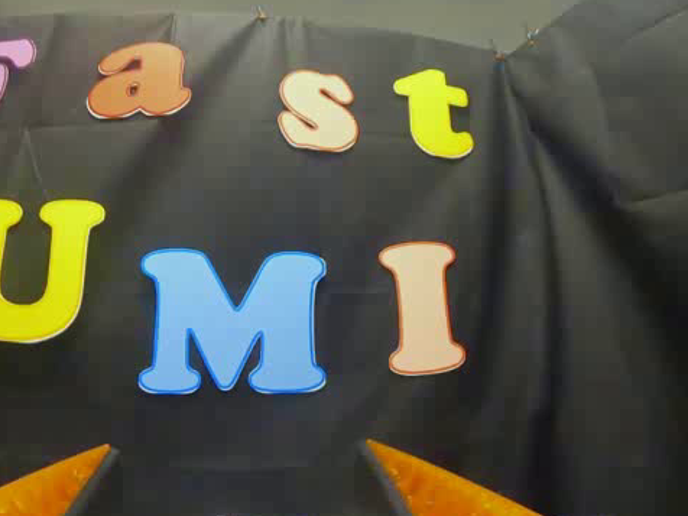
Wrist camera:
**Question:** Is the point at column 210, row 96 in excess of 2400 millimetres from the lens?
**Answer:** Nope.

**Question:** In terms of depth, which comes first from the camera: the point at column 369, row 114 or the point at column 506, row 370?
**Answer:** The point at column 506, row 370.

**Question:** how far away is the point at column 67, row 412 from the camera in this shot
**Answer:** 734 millimetres.

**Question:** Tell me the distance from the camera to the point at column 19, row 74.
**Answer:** 857 millimetres.

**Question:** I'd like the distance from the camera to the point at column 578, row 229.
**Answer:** 917 millimetres.

